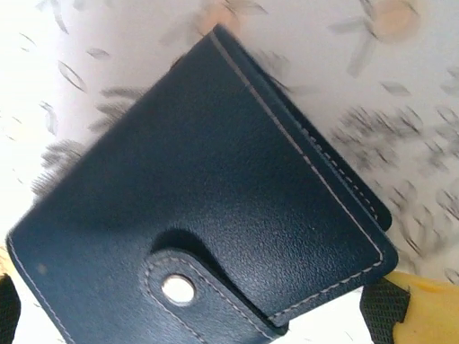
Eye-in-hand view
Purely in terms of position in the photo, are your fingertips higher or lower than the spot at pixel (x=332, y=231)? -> lower
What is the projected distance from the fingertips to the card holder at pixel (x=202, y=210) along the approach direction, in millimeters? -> approx. 8 mm
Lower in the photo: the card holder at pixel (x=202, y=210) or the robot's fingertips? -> the robot's fingertips
